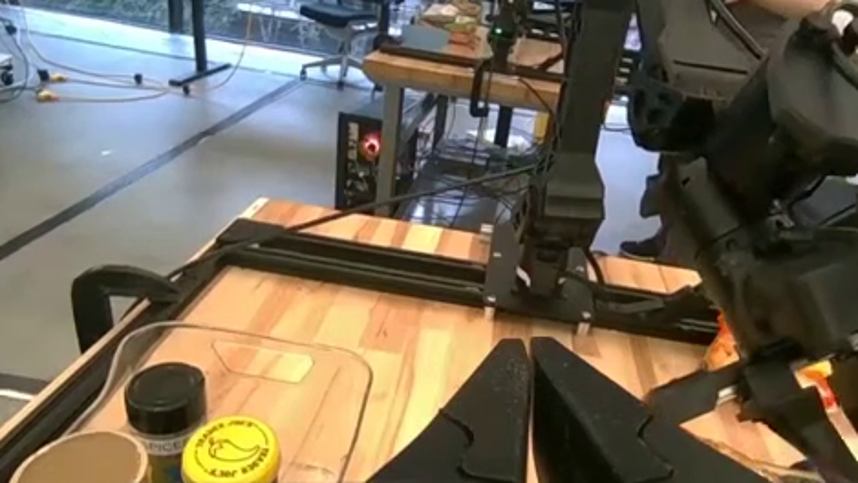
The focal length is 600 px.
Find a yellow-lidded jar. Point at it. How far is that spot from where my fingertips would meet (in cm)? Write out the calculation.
Where the fingertips would meet: at (534, 365), depth ≈ 11.0 cm
Yellow-lidded jar: at (233, 449), depth ≈ 31.4 cm
Ahead = object depth - fingertip depth = 31.4 - 11.0 = 20.4 cm
Right of the fingertips ≈ -14.1 cm
Down from the fingertips ≈ 8.1 cm
Distance = √(ahead² + right² + down²) = √(20.4² + (-14.1)² + 8.1²) = 26.1 cm
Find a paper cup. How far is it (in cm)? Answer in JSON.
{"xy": [92, 463], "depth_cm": 30.0}
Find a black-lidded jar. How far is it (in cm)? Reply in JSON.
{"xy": [165, 386], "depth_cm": 35.4}
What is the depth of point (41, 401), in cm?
44.4
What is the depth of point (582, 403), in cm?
7.8
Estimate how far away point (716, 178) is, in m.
0.32
